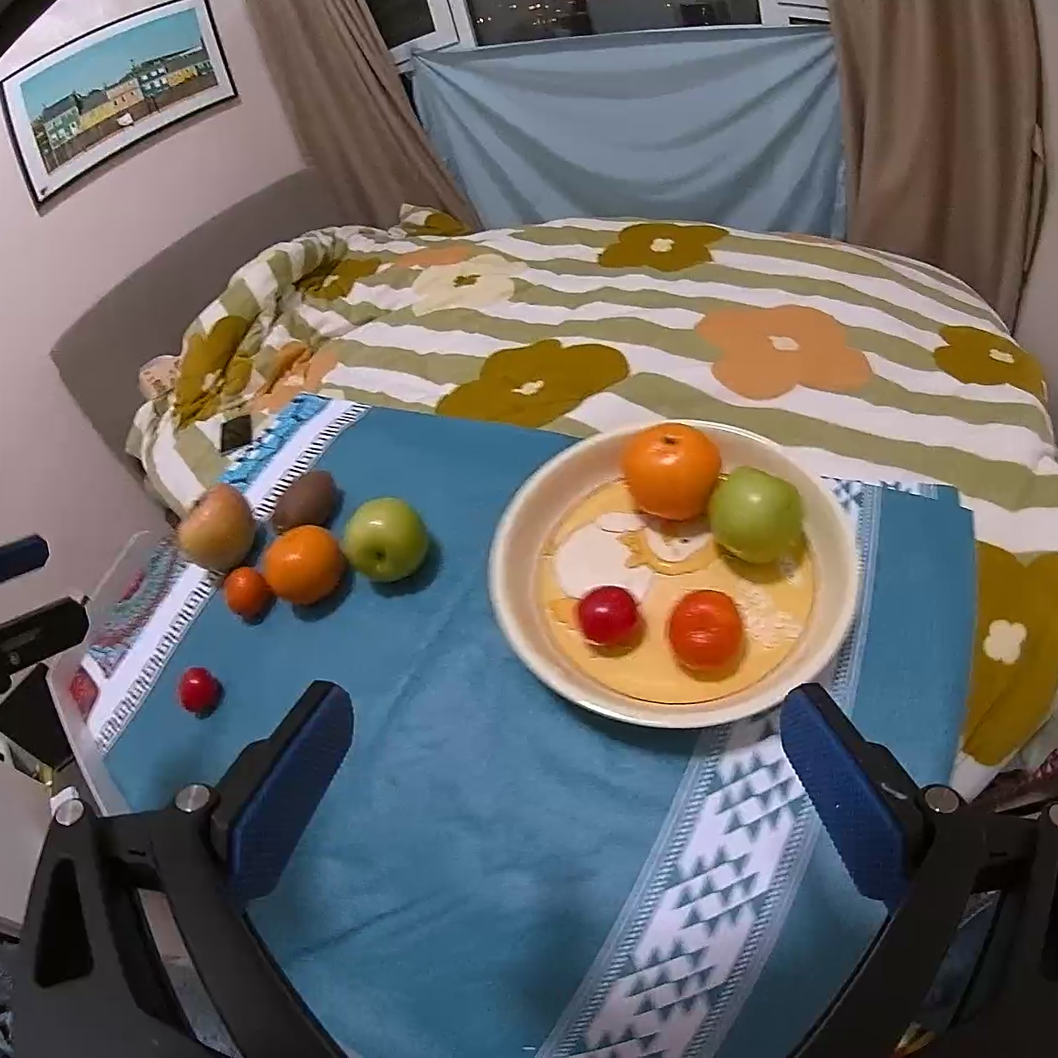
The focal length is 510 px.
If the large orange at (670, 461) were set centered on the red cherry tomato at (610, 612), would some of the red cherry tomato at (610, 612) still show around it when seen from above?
no
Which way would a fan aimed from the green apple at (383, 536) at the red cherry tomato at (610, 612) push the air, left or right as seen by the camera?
right
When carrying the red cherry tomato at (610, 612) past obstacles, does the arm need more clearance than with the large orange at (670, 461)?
no
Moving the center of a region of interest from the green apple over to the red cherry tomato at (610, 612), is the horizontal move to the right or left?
right
